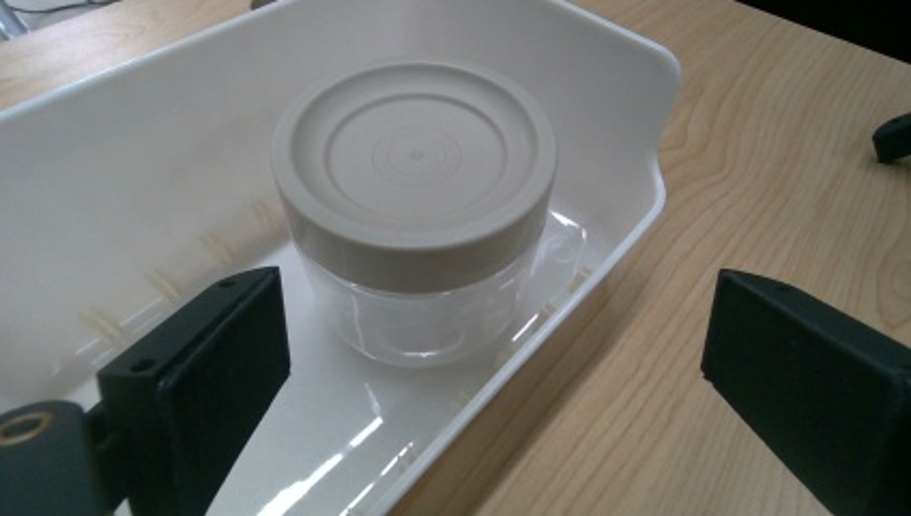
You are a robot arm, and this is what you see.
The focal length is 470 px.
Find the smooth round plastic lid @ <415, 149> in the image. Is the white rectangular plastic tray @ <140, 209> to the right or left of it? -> Left.
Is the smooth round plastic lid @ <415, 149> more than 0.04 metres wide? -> Yes.
